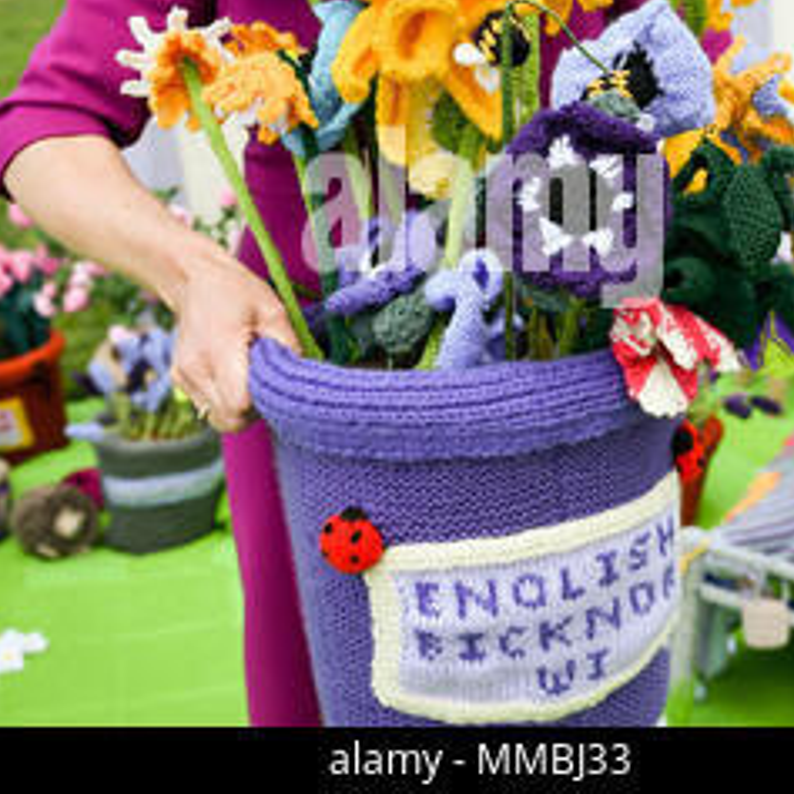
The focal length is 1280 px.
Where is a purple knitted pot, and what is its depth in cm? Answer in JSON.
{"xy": [480, 541], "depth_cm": 77.4}
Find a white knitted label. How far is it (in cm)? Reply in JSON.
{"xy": [527, 614], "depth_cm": 78.7}
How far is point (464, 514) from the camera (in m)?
0.77
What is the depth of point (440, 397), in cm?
73.6
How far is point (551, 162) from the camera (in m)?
0.69
